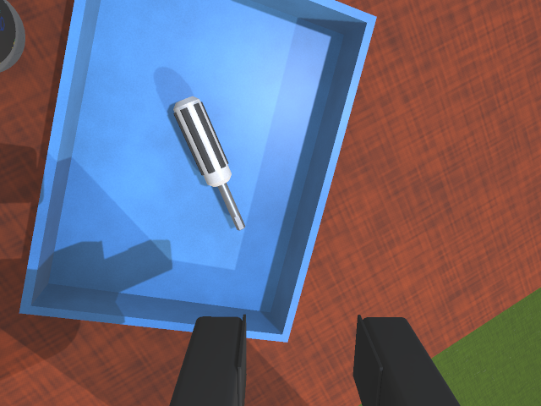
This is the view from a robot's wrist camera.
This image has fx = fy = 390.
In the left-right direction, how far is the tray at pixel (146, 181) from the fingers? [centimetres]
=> Left by 8.8 centimetres
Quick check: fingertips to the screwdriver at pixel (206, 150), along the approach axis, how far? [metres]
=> About 0.146 metres
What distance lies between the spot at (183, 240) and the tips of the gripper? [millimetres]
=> About 171 millimetres
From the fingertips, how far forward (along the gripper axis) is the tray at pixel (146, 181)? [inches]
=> About 6.0 inches
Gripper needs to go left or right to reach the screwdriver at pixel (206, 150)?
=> Left
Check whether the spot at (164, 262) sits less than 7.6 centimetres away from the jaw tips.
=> No
